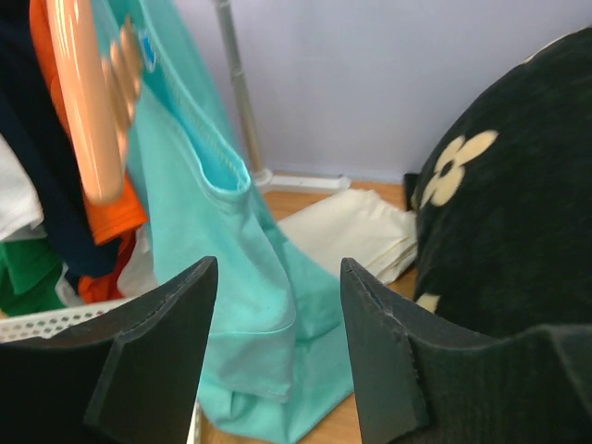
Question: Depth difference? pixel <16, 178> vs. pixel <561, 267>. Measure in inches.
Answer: 3.1 inches

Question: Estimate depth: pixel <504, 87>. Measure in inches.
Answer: 17.3 inches

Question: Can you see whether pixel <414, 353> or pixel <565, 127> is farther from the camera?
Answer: Pixel <565, 127>

